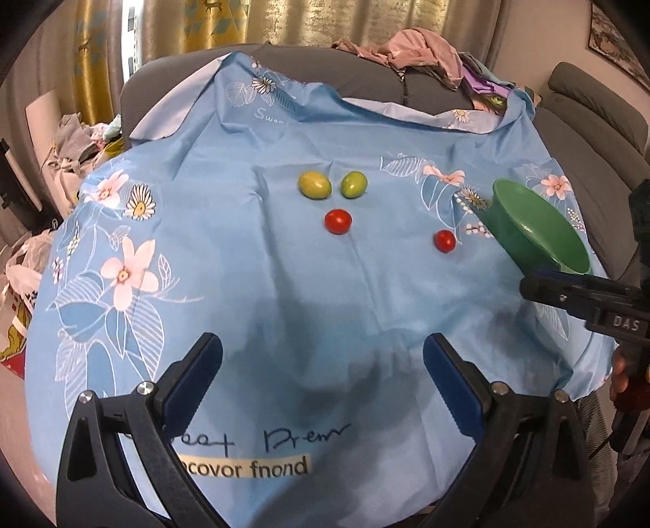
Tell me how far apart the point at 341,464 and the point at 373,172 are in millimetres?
367

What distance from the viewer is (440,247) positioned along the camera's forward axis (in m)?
0.284

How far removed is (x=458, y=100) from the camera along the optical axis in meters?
0.594

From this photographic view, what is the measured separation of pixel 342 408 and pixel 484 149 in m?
0.796

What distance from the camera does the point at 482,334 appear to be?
0.624ft

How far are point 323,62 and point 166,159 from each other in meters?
0.452

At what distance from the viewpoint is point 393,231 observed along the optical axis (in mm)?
299

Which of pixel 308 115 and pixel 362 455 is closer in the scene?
pixel 362 455

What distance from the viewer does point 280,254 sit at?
0.829 feet

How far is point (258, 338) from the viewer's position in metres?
0.186

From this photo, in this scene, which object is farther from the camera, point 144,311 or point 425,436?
point 144,311

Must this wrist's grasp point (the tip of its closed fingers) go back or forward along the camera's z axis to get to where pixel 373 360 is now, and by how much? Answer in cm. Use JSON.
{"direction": "forward", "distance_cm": 2.7}

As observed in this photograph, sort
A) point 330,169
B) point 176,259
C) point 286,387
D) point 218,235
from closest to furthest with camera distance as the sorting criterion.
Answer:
point 286,387
point 176,259
point 218,235
point 330,169

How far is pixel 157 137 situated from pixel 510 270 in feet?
2.332

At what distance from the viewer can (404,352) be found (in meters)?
0.162

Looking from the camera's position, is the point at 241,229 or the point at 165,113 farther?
the point at 165,113

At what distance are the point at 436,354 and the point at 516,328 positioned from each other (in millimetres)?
199

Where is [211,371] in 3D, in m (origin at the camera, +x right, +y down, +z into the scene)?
(-0.050, 0.046, 0.094)

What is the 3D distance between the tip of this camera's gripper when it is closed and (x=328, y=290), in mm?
102

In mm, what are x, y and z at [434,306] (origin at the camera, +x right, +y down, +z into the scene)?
(108, 41, 231)

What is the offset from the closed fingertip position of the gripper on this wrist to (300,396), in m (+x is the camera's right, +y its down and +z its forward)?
(-0.018, 0.058, 0.028)

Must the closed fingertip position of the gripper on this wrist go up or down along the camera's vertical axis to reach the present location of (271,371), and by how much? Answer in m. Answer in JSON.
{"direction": "down", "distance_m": 0.044}

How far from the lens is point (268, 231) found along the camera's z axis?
248 millimetres

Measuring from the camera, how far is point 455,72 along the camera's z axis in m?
0.500

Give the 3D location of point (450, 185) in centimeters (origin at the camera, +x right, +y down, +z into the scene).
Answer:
(19.3, -12.4, 33.7)

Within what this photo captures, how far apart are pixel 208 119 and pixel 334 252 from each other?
1.405ft

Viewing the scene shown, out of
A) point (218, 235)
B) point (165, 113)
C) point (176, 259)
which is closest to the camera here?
point (176, 259)
